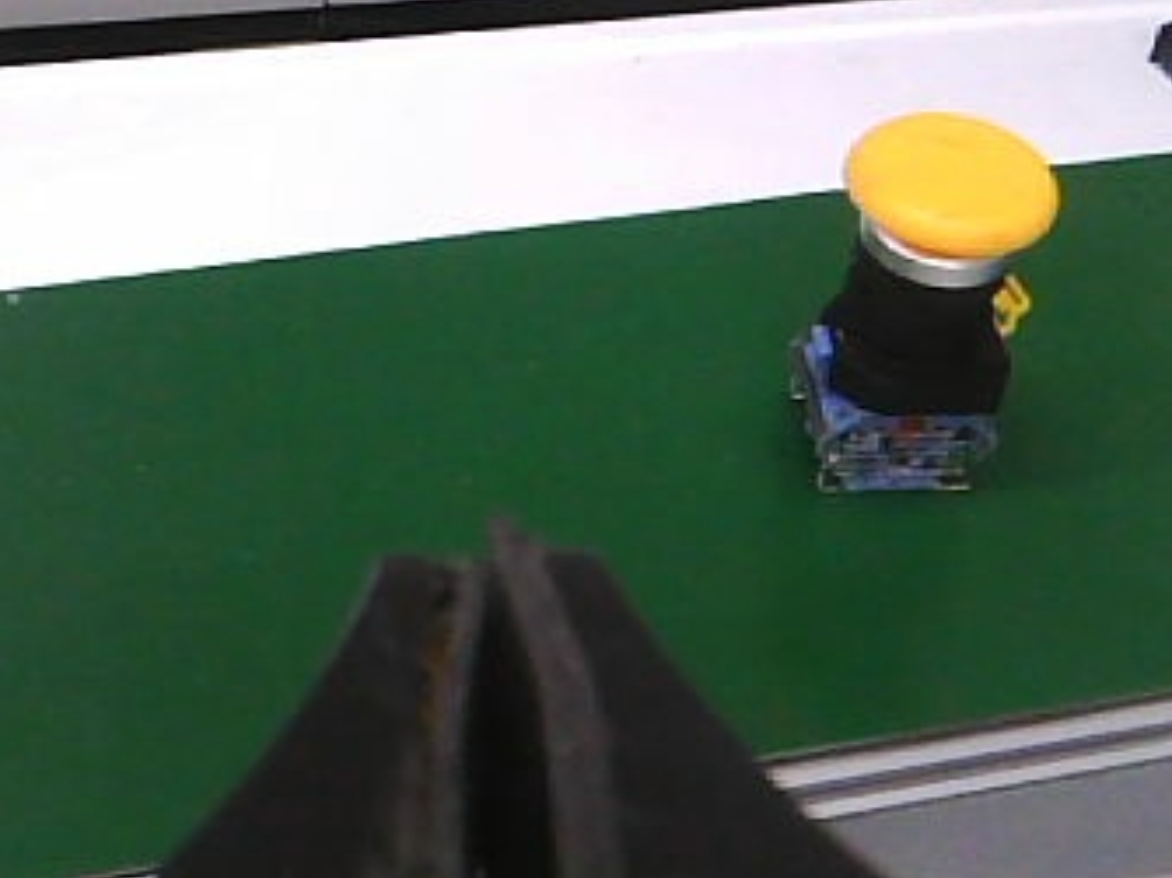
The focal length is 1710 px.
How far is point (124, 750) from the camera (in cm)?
30.5
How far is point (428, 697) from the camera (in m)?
0.096
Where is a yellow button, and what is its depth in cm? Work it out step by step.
Pixel: (949, 183)
Opposite edges: (848, 185), (1054, 185)
Span in pixels = 1054 − 848 = 206 px
Actual span ≈ 3.6 cm
Depth = focal length × actual span / span in pixels = 1710 × 3.6 / 206 = 29.9 cm
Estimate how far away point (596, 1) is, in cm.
60.1
